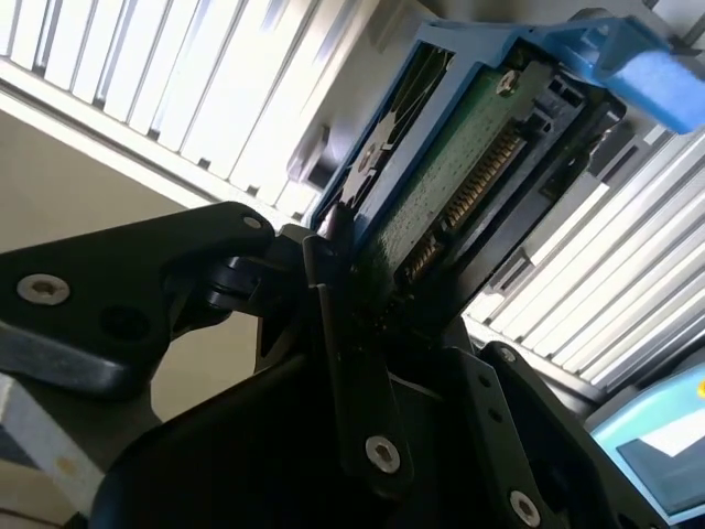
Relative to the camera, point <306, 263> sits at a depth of 0.107 m.
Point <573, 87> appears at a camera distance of 0.083 m.
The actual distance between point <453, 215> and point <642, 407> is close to 0.414 m.
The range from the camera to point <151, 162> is 0.330 m.
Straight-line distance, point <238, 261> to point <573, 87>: 0.077 m.
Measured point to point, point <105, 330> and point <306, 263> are 0.051 m apart.
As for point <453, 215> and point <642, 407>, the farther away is point <642, 407>.
